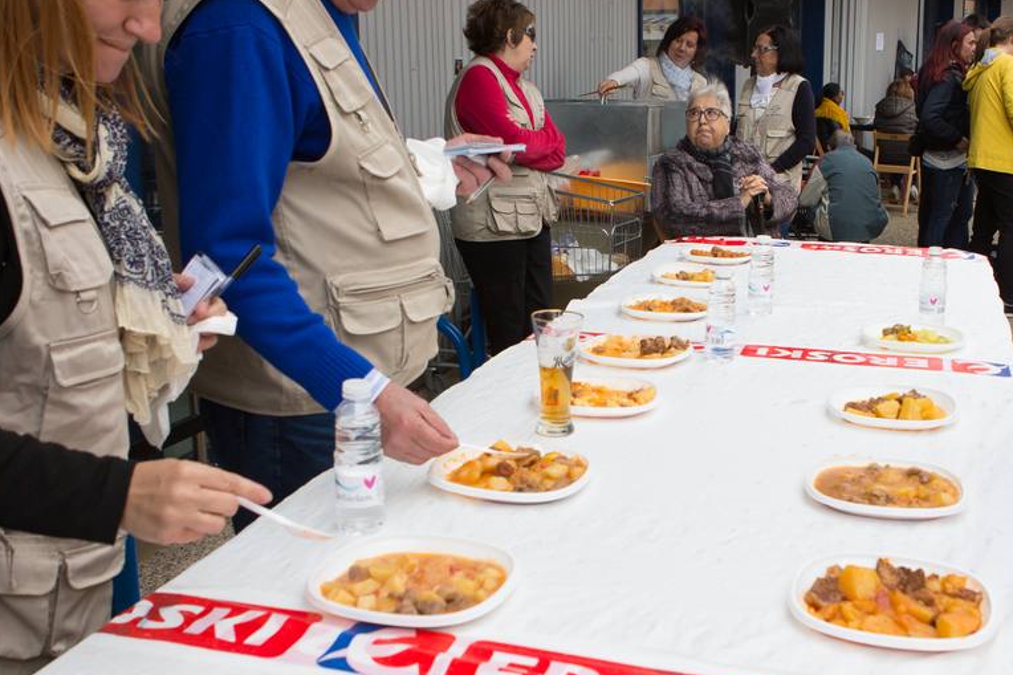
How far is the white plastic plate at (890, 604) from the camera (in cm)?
141.4
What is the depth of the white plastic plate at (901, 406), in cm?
233.5
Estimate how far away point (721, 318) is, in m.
2.764
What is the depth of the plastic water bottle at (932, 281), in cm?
317.6
